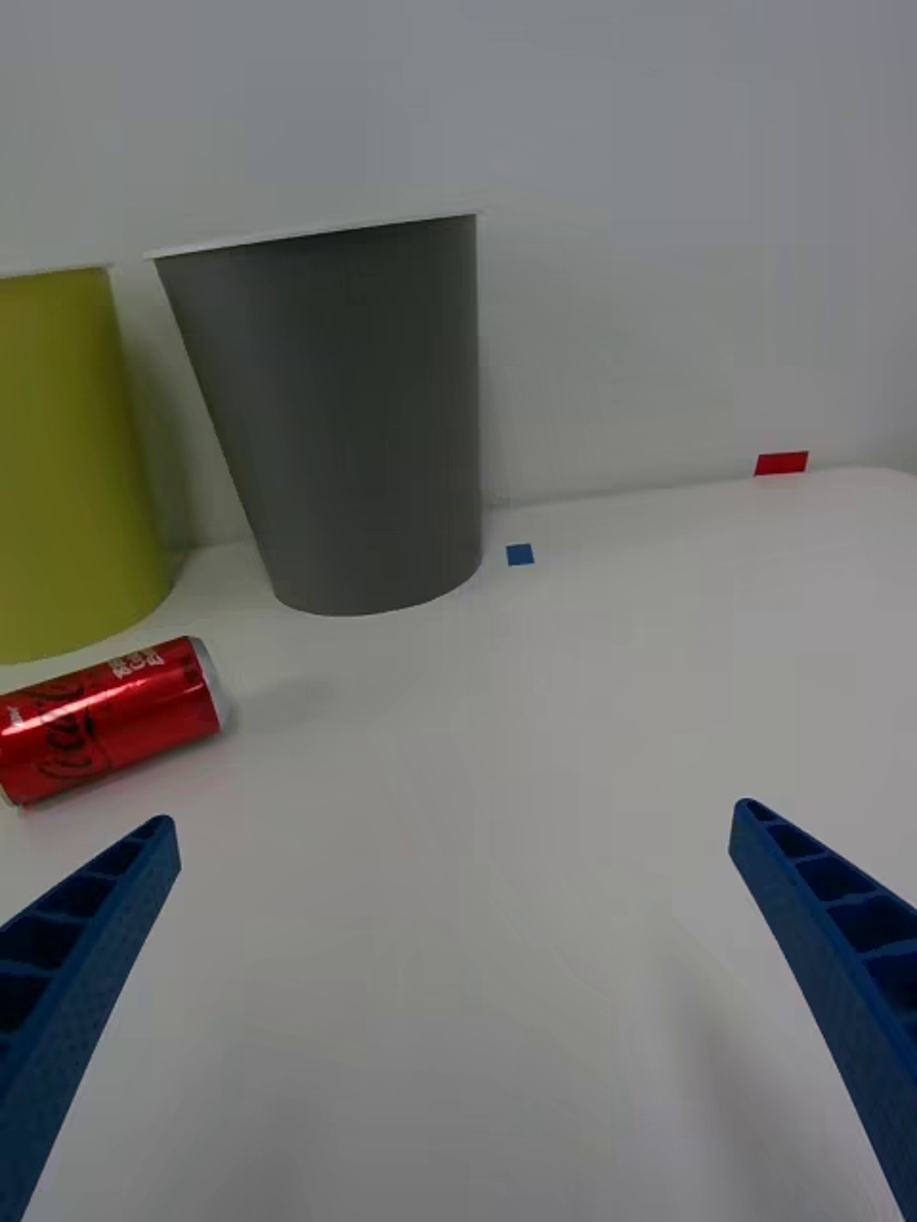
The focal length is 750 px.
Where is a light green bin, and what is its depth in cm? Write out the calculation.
Position in the image: (65, 461)
Endpoints: (85, 270), (85, 646)
Size in the image = 646 - 270 = 376 px
Physical size ≈ 23.6 cm
Depth = focal length * physical size / size in the image = 750 * 23.6 / 376 = 47.1 cm
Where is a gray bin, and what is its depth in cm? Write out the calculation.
Position in the image: (356, 411)
Endpoints: (313, 234), (359, 613)
Size in the image = sqrt((359 - 313)^2 + (613 - 234)^2) = 382 px
Physical size ≈ 22.5 cm
Depth = focal length * physical size / size in the image = 750 * 22.5 / 382 = 44.2 cm
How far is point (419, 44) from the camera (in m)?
0.482
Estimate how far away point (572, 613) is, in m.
0.465
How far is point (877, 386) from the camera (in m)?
0.609
